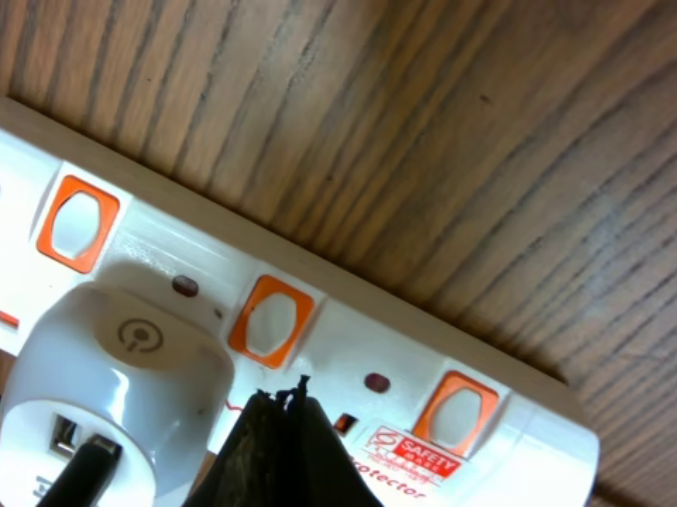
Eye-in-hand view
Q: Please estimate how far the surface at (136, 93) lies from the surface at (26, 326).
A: About 7.2 cm apart.
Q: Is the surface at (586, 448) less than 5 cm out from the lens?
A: No
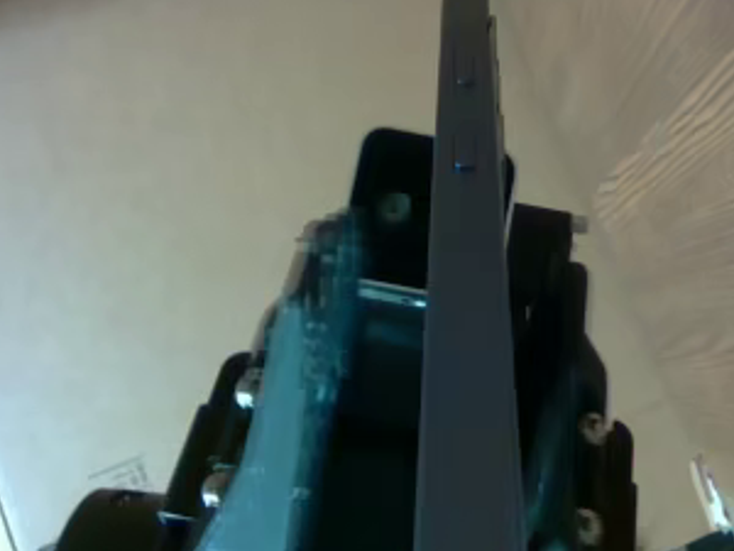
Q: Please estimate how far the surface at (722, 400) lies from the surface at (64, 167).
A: About 70.1 cm apart.
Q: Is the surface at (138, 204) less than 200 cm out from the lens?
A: Yes
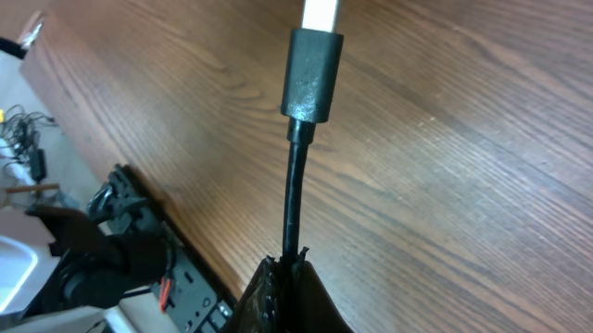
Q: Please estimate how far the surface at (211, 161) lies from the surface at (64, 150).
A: About 193.4 cm apart.
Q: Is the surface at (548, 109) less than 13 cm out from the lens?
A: No
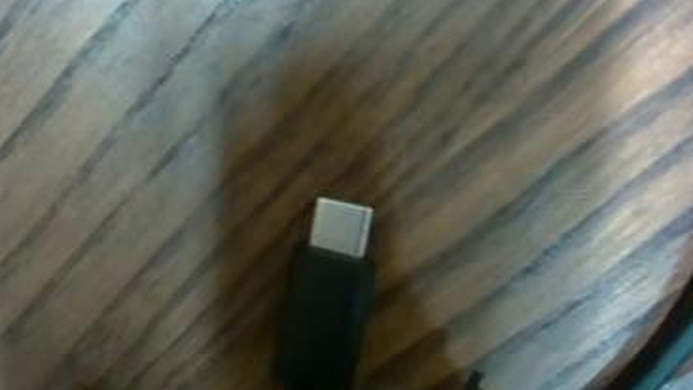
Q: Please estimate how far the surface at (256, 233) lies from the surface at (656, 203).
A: About 5.9 cm apart.
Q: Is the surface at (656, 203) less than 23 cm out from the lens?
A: Yes
